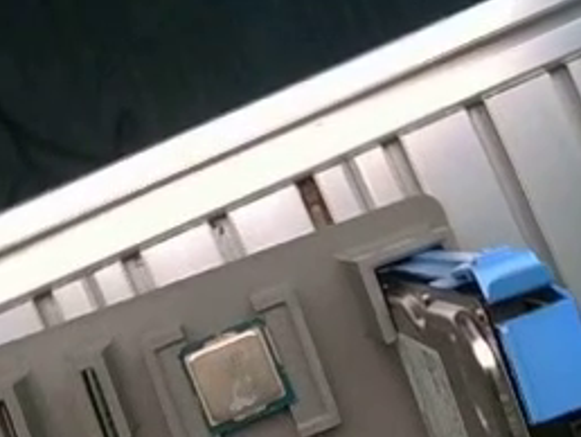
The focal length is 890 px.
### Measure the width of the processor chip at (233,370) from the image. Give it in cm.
3.4 cm

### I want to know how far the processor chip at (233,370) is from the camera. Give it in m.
0.352 m

